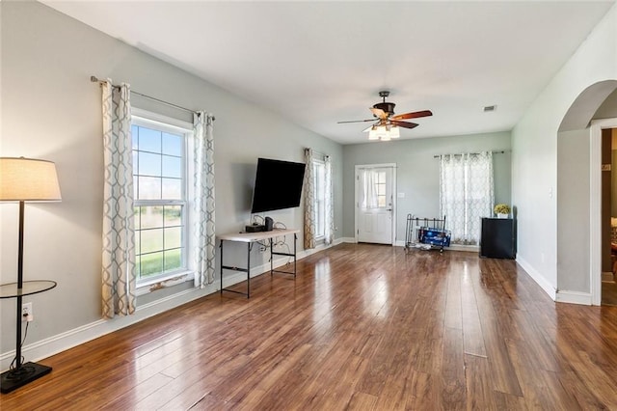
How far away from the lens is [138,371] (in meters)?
2.21

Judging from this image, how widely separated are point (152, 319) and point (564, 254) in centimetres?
462

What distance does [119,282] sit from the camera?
2811mm

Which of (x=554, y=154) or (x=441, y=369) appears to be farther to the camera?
(x=554, y=154)

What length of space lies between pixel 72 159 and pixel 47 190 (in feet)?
1.92

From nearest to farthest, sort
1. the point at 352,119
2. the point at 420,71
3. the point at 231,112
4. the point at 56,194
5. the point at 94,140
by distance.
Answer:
the point at 56,194 → the point at 94,140 → the point at 420,71 → the point at 231,112 → the point at 352,119

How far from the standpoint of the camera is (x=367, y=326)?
9.83 ft

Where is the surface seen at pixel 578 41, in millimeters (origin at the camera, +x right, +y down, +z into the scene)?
(2468, -1500, 2854)

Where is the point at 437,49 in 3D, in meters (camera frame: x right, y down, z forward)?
(1.24, -1.50, 3.02)

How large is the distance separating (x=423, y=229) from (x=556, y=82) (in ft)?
13.1

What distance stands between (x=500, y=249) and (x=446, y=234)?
107cm

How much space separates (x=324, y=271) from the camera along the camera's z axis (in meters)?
5.23

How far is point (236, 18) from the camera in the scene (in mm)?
2541

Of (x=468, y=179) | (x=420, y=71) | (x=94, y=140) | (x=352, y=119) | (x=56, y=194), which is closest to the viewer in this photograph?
(x=56, y=194)

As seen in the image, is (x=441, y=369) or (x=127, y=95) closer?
(x=441, y=369)

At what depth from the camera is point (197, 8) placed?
7.89 feet

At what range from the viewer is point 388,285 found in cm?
440

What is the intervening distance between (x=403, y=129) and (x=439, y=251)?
283 cm

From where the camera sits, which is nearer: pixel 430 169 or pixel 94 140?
pixel 94 140

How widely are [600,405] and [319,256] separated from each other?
4.95 m

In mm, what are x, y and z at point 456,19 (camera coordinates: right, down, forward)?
(1195, -1499, 2525)

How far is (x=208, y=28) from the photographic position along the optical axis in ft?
8.82

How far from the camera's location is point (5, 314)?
7.23 feet
